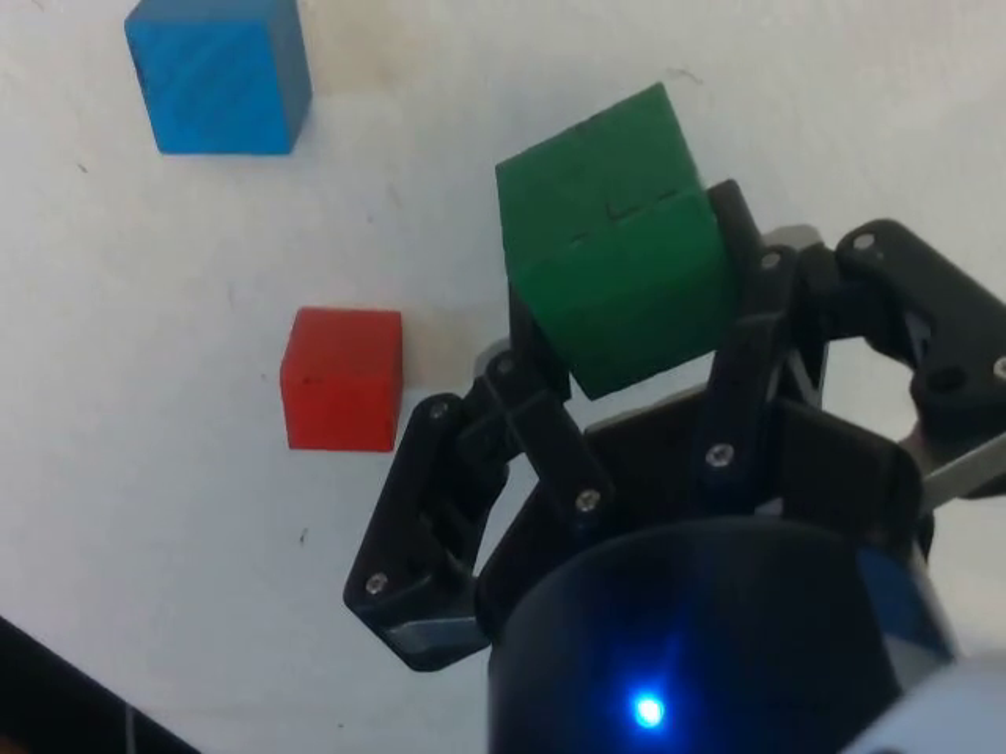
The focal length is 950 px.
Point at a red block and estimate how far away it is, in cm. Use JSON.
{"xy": [340, 376], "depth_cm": 42.4}
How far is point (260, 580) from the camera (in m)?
0.598
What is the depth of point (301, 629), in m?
0.631
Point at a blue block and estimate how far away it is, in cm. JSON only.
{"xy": [222, 63], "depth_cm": 32.9}
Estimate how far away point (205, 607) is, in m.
0.616
